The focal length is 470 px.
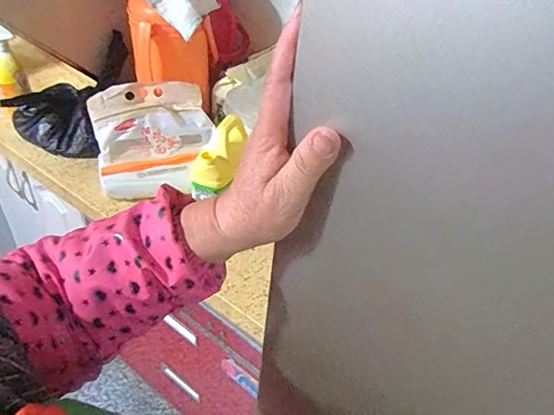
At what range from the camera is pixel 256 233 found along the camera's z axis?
1.133 feet

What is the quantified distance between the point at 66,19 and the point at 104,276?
3.529 ft

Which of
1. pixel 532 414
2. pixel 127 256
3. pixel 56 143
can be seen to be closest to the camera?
pixel 127 256

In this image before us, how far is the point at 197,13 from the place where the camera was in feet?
3.407

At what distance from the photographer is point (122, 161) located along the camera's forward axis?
104.3cm

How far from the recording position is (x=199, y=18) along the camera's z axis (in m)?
1.047

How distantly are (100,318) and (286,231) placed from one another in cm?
16.9

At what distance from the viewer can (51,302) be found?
1.221 feet

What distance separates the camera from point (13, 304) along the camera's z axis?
34.5 centimetres

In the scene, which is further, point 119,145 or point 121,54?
point 121,54

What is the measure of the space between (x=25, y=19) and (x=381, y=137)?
1021 millimetres

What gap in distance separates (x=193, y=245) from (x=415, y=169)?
1.438 feet

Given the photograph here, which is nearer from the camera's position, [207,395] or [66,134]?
[66,134]

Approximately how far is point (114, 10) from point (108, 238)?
990 millimetres

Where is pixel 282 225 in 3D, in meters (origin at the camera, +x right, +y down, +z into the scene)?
(0.004, 0.013, 0.339)

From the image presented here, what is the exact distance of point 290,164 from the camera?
31.2 centimetres

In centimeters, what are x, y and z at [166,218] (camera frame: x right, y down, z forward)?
(-8.7, 0.9, 36.8)

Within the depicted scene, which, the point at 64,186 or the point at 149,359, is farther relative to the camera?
the point at 149,359

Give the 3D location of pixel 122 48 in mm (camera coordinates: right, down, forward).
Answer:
(-409, -419, 1266)

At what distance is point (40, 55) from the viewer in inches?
68.32

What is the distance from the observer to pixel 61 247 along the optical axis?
38.9 cm

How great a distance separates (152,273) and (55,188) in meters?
0.905

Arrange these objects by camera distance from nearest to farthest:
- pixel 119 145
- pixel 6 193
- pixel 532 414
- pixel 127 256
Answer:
pixel 127 256 < pixel 532 414 < pixel 119 145 < pixel 6 193
